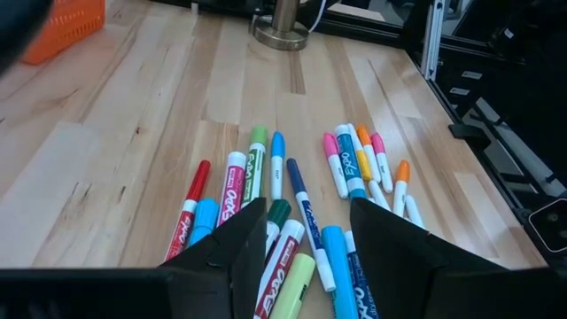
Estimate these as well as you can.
Q: Horizontal position check: is the orange bin at (75, 19) right or left of the yellow-green marker at (298, 279) in the image?
A: left
Q: Is the orange bin at (75, 19) found to the left or right of the blue marker at (323, 267) in this wrist-cam image?
A: left
Q: Moving the orange bin at (75, 19) toward the light green marker at (259, 137): is that a move to the left or to the right in this view?
A: right
Q: compared to the orange bin at (75, 19), is the yellow-green marker at (298, 279) closer to or farther from the camera?
A: closer
